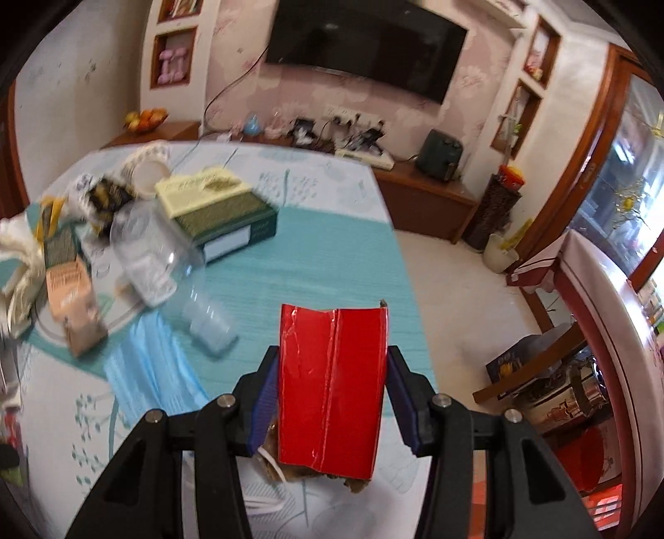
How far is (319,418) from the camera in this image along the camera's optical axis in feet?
0.326

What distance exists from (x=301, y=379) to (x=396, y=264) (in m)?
0.189

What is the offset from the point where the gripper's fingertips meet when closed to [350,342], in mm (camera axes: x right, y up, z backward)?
(6, 12, 21)

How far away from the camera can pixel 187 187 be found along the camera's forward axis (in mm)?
225

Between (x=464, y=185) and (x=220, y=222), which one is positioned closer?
(x=220, y=222)

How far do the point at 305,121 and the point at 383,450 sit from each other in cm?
151.5

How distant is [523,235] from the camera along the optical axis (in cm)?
145.8

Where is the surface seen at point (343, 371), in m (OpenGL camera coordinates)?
(0.004, -0.036, -0.103)

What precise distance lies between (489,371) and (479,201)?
1.190m

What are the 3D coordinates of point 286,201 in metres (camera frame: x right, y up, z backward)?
(-0.058, 0.104, -0.297)

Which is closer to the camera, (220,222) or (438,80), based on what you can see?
(220,222)

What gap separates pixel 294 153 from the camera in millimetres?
414

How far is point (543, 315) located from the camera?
4.278ft

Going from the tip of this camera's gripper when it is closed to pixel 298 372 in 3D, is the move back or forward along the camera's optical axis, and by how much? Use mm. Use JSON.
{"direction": "back", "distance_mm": 25}

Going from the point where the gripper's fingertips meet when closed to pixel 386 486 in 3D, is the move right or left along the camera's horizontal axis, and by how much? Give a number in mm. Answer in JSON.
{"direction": "right", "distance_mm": 32}

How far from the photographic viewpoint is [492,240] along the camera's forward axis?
5.064ft

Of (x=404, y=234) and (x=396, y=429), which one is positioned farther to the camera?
(x=404, y=234)

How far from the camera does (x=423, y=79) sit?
1.064 meters

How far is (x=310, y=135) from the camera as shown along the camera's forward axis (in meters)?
1.231

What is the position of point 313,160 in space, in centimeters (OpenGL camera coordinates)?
(-3.5, 22.0, -40.7)

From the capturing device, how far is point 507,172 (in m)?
1.233

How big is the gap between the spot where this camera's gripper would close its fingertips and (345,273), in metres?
0.117

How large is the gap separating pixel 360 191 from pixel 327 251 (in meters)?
0.160

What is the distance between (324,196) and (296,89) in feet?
4.380

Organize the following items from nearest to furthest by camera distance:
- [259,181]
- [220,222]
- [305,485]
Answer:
[305,485]
[220,222]
[259,181]

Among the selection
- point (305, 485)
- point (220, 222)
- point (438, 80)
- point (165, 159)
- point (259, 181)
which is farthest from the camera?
point (438, 80)

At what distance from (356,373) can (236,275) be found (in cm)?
14.4
